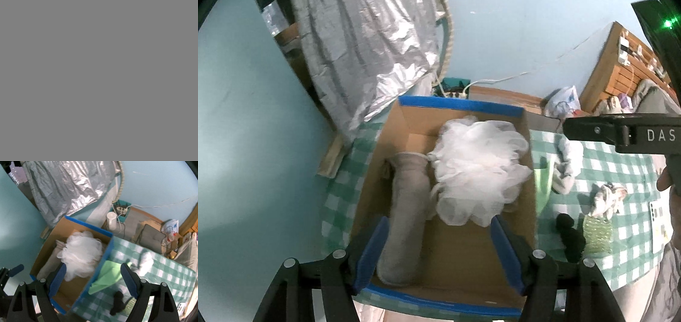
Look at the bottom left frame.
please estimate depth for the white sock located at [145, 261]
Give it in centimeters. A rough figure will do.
The depth is 25 centimeters.

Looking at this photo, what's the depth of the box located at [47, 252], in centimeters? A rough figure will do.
29 centimeters or so.

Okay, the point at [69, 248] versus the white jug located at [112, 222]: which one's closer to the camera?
Pretty sure it's the point at [69, 248].

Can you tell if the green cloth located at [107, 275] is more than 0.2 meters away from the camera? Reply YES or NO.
YES

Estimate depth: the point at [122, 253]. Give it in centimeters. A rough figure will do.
Around 32 centimeters.

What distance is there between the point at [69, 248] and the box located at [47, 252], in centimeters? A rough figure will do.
Around 15 centimeters, point to point.

